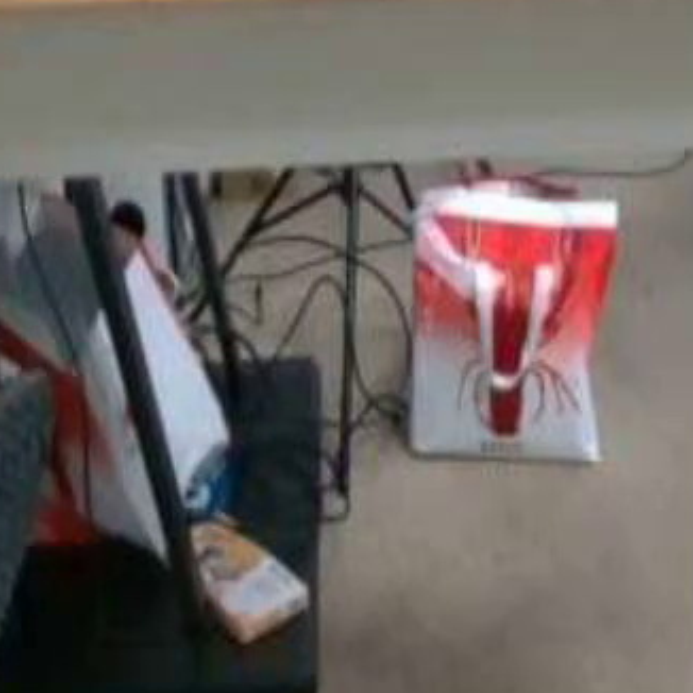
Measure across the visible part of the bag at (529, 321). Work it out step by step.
Actual size ≈ 27.6 cm
Edge pixels: (415, 316), (595, 324)
Apparent size = √((595 − 415)² + (324 − 316)²) = 180 px
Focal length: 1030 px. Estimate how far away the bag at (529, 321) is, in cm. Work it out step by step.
Distance from the camera = focal length × actual size ÷ apparent size = 1030 × 27.6 ÷ 180 = 157.9 cm
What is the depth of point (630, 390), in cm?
184.1
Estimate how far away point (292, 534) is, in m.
1.345
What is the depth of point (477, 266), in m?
1.567
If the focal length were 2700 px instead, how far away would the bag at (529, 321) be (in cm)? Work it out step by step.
Distance from the camera = focal length × actual size ÷ apparent size = 2700 × 27.6 ÷ 180 = 414.0 cm
